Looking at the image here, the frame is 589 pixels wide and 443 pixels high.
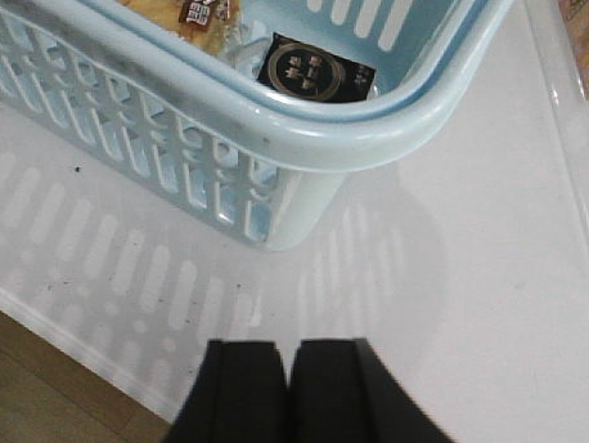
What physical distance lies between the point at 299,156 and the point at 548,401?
252mm

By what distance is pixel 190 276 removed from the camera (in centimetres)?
37.8

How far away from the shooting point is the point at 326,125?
8.31 inches

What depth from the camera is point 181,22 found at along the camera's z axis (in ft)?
1.274

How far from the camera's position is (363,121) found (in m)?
0.215

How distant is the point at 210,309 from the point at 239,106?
187 mm

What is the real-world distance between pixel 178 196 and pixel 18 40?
0.391 feet

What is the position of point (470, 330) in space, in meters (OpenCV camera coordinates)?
(0.107, 0.066, 0.390)

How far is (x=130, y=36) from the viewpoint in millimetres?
216

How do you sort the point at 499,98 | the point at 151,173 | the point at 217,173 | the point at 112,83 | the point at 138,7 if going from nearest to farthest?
the point at 112,83 < the point at 217,173 < the point at 151,173 < the point at 138,7 < the point at 499,98

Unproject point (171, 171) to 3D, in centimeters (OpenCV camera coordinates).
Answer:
(-6.9, -2.8, 35.6)

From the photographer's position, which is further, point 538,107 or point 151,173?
point 538,107

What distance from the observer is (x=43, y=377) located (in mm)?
1095

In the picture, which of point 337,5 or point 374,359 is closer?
point 374,359

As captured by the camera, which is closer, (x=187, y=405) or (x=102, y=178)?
(x=187, y=405)

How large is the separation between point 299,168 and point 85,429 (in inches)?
39.00

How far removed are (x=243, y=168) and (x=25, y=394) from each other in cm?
96.2

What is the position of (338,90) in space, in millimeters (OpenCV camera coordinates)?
(29, -85, 411)

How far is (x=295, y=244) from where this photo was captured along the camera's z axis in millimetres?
379

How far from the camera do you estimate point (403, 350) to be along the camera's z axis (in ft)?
1.242

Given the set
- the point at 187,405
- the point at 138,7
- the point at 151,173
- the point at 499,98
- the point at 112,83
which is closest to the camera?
the point at 187,405

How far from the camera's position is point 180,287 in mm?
374

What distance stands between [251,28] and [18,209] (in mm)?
204
